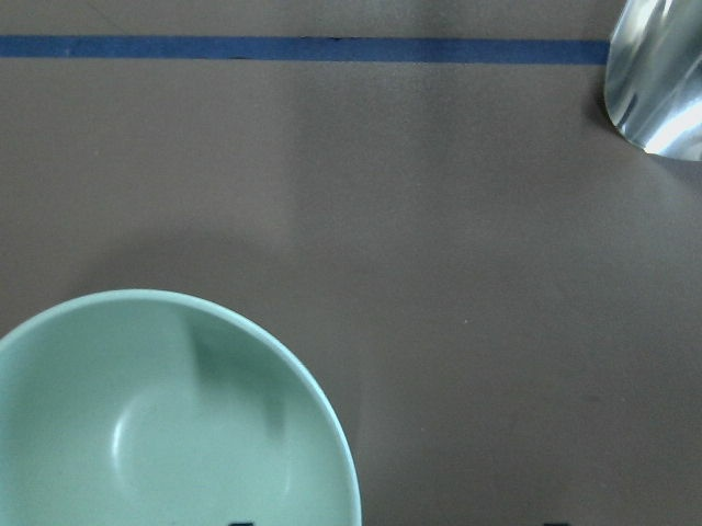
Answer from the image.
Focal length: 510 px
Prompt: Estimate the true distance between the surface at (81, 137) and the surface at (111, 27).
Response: 4.9 centimetres

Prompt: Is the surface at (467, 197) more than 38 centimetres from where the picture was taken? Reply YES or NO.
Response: NO

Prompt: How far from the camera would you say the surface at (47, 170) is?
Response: 21.6 centimetres

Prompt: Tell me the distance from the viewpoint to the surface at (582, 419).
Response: 19.6 centimetres

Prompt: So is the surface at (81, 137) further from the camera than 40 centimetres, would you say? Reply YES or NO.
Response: NO

